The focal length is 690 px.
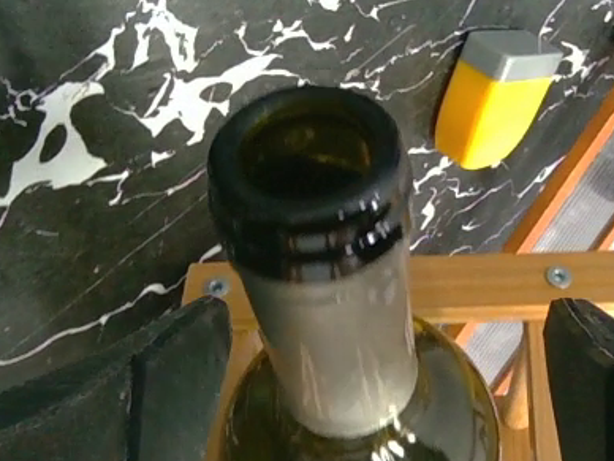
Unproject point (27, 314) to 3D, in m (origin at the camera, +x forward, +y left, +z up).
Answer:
(0.192, 0.071, -0.022)

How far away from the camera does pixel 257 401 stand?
16.2cm

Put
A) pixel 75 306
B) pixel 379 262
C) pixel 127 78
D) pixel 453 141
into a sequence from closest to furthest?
1. pixel 379 262
2. pixel 127 78
3. pixel 75 306
4. pixel 453 141

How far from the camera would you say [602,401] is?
100 millimetres

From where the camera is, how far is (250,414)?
0.535ft

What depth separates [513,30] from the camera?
0.26 meters

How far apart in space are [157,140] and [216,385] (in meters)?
0.07

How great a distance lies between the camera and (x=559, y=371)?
0.428ft

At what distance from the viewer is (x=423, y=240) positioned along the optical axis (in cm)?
32.3

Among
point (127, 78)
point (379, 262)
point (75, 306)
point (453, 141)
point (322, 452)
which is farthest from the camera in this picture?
point (453, 141)

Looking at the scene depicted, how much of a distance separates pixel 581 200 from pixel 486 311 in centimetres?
27.4

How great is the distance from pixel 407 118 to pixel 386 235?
6.71 inches

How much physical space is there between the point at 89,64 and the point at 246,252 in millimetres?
88

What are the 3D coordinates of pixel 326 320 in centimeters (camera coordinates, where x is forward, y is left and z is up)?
(10.1, -0.3, -1.3)

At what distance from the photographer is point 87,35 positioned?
0.15 metres

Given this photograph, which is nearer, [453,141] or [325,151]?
[325,151]

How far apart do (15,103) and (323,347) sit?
89mm

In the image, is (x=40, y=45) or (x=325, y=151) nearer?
(x=325, y=151)

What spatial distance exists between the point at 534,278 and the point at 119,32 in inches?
5.03

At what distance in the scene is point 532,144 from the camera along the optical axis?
0.34m

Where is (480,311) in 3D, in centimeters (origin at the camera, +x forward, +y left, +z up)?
(19.4, -5.0, -2.3)

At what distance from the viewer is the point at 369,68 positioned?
222mm

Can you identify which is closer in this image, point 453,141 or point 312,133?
point 312,133
